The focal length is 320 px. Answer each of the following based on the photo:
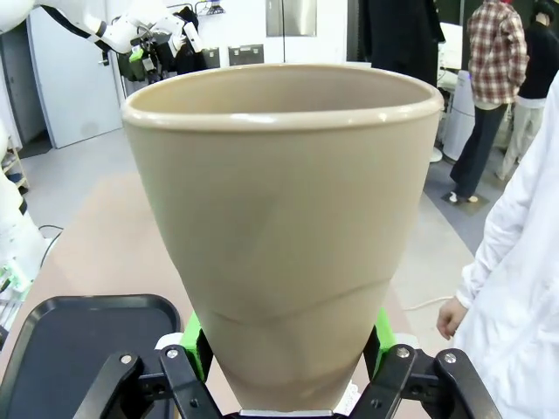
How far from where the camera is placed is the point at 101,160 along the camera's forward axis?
9.438 feet

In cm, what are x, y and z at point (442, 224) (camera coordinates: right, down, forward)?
(103.5, 3.0, 187.6)

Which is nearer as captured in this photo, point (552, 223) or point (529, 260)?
point (552, 223)

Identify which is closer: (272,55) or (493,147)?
(493,147)

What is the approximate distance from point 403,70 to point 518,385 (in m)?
1.745

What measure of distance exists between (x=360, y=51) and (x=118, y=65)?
2911mm

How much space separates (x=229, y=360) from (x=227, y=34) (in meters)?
3.805

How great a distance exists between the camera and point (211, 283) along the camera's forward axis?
0.075 m

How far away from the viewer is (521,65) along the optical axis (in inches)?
46.82

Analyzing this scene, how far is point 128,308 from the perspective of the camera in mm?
396

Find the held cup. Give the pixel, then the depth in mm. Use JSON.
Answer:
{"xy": [284, 227], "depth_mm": 59}

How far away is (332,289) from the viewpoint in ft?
0.237

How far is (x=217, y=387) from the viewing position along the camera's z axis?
0.313m

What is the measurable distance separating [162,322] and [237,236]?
1.227ft

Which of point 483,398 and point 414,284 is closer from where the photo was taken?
point 483,398

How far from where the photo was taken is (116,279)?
1.461 feet

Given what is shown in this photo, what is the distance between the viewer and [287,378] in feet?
0.323

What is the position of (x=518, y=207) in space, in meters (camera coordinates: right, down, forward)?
(0.373, -0.020, 0.404)
